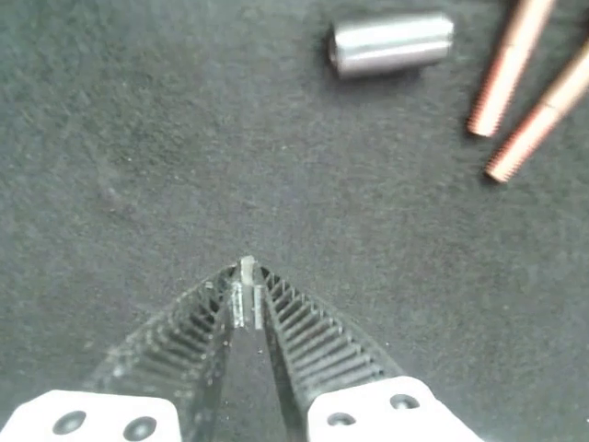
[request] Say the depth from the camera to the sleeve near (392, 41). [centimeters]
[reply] ~12.7 cm.
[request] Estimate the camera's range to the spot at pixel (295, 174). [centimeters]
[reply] ~15.2 cm.
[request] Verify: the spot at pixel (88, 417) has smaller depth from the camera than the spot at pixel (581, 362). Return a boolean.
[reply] True
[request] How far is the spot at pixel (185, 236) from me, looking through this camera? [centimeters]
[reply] ~15.6 cm.
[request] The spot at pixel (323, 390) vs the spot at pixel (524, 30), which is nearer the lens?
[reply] The spot at pixel (323, 390).
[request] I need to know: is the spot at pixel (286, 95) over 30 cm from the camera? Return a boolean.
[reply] False
